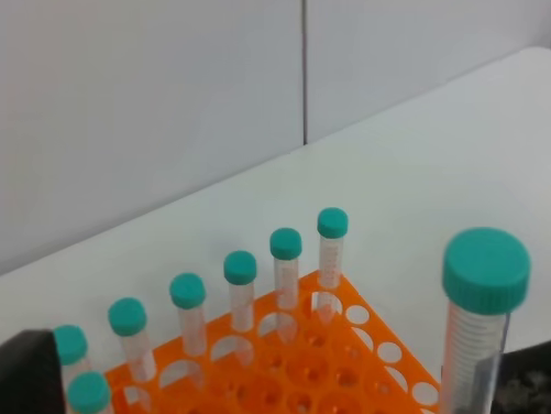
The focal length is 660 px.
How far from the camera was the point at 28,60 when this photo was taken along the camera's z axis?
0.476 meters

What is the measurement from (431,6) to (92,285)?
43.9 cm

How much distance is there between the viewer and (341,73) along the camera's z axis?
2.218 ft

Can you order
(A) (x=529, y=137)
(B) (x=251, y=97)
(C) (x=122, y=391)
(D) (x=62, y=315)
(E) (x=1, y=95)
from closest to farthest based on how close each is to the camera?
(C) (x=122, y=391)
(E) (x=1, y=95)
(D) (x=62, y=315)
(B) (x=251, y=97)
(A) (x=529, y=137)

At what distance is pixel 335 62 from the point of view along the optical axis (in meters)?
0.661

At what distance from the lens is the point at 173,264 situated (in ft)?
1.930

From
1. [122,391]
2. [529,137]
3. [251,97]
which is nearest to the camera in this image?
[122,391]

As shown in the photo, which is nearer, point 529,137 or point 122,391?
point 122,391

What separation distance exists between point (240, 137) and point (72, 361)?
32.2 cm

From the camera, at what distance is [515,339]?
0.525m

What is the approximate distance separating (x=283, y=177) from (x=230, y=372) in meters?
0.269

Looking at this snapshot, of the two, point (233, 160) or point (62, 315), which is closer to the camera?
point (62, 315)

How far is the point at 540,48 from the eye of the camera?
0.868 metres

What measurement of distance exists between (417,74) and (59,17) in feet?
1.374

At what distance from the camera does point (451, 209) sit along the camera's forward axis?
638 mm

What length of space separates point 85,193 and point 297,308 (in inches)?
8.71

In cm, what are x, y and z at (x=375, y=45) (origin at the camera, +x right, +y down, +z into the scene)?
(10.2, -16.5, 68.1)

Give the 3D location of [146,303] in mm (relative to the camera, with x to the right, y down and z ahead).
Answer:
(-106, 80, 556)

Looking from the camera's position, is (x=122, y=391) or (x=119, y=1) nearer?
(x=122, y=391)

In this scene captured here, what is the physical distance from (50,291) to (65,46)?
205 mm

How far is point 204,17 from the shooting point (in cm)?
53.9

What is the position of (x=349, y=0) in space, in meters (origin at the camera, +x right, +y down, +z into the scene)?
(0.069, -0.192, 0.621)

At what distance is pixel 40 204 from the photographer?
0.559 metres
